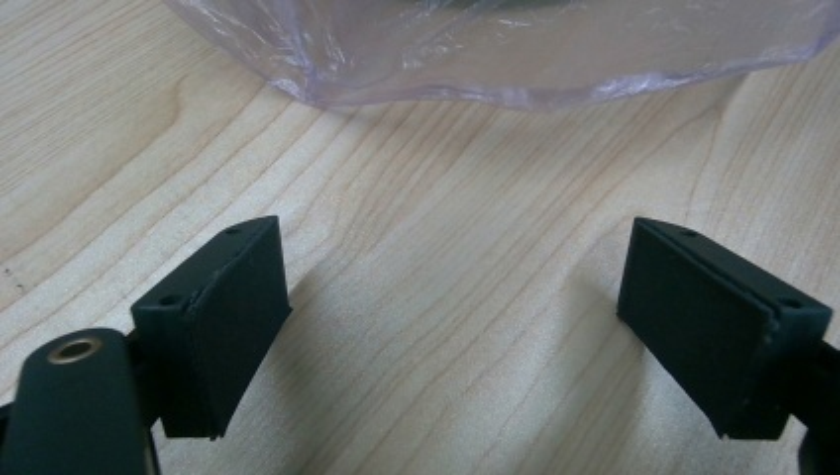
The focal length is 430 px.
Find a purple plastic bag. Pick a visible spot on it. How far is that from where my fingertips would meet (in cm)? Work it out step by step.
Where the fingertips would meet: at (456, 266), depth: about 11.4 cm
Purple plastic bag: at (535, 54), depth: about 13.9 cm
Forward = object depth - fingertip depth = 13.9 - 11.4 = 2.5 cm
Right of the fingertips: about 2.8 cm
Down from the fingertips: about -6.7 cm
Total distance = sqrt(forward^2 + right^2 + down^2) = sqrt(2.5^2 + 2.8^2 + (-6.7)^2) = 7.7 cm
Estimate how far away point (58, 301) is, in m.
0.102
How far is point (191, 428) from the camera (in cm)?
6.7
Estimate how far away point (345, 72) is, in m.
0.135
